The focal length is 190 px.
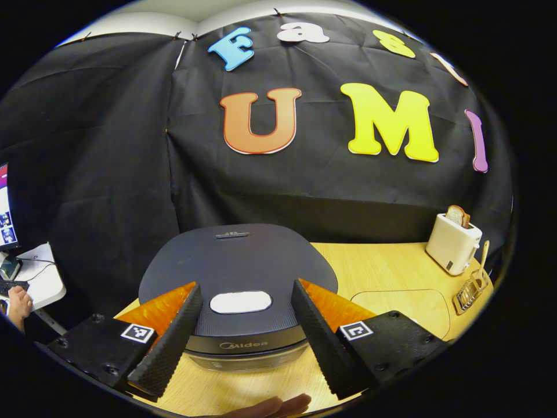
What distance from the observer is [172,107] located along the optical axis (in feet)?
1.962

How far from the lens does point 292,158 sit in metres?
0.562

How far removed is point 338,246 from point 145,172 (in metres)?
0.809

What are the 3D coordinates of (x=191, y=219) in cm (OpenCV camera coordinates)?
(-38.2, 5.4, 74.1)

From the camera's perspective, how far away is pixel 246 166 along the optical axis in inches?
23.33

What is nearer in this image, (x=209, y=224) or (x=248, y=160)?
(x=248, y=160)

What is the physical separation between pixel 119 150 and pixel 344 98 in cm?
85.3

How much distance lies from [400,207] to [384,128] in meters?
0.284

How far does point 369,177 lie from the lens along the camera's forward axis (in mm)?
519

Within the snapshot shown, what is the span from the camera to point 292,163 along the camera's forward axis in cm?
56.5

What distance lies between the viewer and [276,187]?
59.0cm

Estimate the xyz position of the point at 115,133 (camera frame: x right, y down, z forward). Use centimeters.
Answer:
(-63.0, -35.4, 45.3)

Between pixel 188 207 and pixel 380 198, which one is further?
pixel 188 207

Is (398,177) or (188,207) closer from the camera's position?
(398,177)

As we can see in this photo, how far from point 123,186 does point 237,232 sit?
62.8 centimetres

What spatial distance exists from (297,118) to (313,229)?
0.425 metres

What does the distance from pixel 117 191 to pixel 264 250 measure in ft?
2.288

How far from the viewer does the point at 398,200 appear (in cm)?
50.7

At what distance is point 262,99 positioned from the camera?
0.544 m

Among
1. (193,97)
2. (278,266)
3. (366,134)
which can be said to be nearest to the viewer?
(278,266)

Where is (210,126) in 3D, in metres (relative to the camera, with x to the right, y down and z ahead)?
(-0.244, -0.358, 0.599)

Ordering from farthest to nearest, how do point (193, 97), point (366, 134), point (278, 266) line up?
point (193, 97) → point (366, 134) → point (278, 266)

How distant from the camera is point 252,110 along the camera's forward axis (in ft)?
1.837
